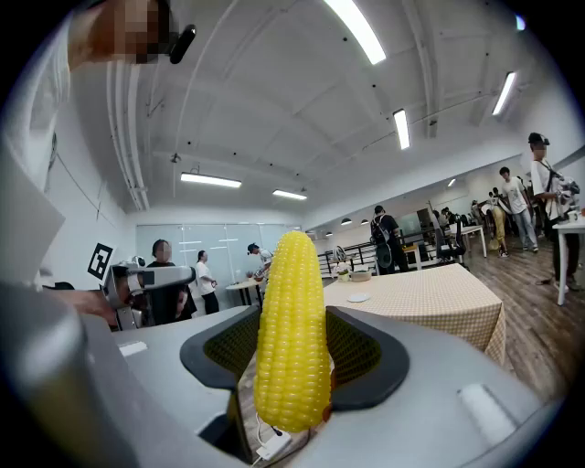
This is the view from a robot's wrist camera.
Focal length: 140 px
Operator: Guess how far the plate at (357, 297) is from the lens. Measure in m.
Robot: 0.836
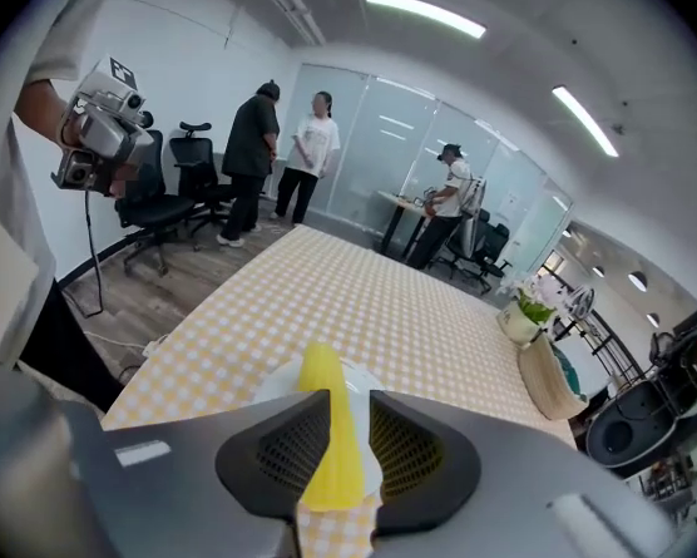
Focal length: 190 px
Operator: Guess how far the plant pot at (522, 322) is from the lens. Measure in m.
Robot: 0.393
